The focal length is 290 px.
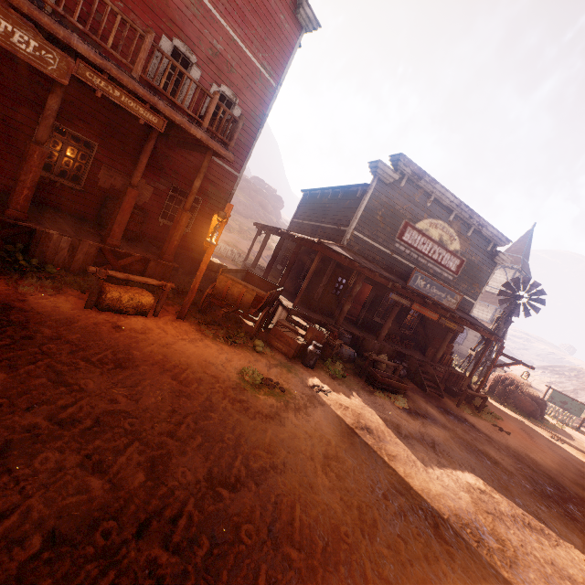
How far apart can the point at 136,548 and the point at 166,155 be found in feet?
36.9

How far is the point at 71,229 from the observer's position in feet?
24.9

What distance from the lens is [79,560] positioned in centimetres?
234

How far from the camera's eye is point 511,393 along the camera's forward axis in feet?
67.8

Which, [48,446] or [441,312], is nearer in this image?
[48,446]

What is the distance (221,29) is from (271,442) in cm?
1296

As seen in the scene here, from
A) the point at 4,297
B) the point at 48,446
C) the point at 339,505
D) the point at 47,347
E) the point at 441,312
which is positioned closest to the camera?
the point at 48,446

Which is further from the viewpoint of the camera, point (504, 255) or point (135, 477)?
point (504, 255)

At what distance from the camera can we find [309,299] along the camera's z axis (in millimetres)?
13102

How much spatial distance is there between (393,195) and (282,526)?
44.0ft

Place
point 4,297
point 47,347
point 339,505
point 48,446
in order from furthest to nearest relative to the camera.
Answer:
1. point 4,297
2. point 47,347
3. point 339,505
4. point 48,446

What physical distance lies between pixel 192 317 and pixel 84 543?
613 centimetres

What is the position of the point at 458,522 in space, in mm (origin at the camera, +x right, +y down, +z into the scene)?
(2900, 4019, 5113)

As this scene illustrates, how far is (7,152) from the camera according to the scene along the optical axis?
25.5 feet

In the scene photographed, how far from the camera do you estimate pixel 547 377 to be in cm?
6431

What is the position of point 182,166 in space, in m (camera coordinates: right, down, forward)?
(-4.21, -4.80, 11.17)

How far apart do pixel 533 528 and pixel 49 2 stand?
13.8m

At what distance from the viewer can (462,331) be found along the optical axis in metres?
14.9

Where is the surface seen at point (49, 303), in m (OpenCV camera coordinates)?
(-4.74, 0.22, 5.71)

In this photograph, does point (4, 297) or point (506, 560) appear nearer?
point (506, 560)

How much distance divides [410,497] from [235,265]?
21242 millimetres

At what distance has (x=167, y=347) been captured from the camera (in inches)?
245

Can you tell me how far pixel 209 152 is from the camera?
8.91m
